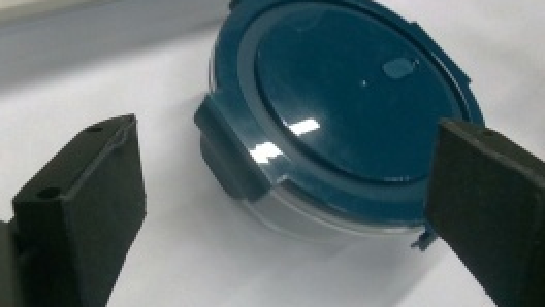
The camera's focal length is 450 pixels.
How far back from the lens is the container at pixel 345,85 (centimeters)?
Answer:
The depth is 21.8 centimeters.
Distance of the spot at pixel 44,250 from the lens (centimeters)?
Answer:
Roughly 7.3 centimeters.
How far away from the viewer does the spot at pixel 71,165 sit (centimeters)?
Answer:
The camera is 8.1 centimeters from the spot at pixel 71,165.
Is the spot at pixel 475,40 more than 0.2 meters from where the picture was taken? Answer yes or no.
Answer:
yes
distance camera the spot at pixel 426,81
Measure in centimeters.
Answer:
Its depth is about 24.2 centimeters.
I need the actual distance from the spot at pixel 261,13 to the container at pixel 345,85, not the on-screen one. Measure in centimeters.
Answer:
Approximately 5.8 centimeters.
